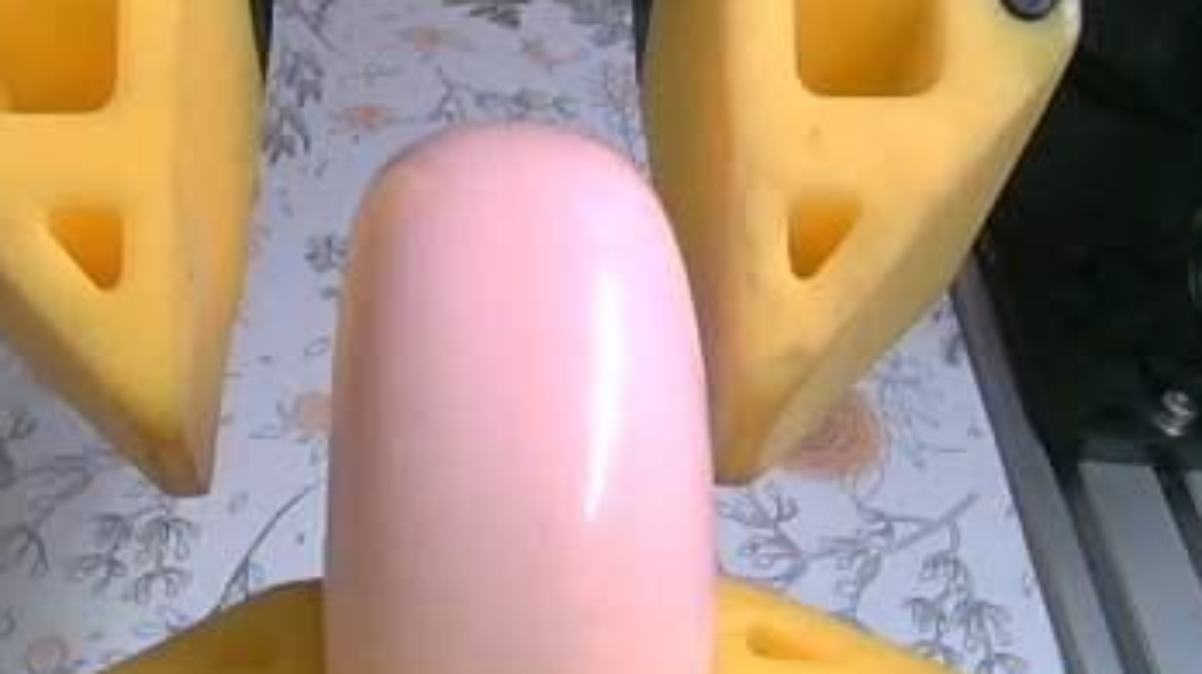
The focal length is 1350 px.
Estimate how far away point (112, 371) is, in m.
0.09
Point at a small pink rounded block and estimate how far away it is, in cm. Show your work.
Location: (519, 544)
Edges: (329, 540), (713, 540)
Size in the image = 713 - 329 = 384 px
Real size ~ 1.9 cm
Depth = focal length * real size / size in the image = 1350 * 1.9 / 384 = 6.7 cm
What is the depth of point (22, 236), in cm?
8.9
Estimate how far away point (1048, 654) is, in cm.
32.4
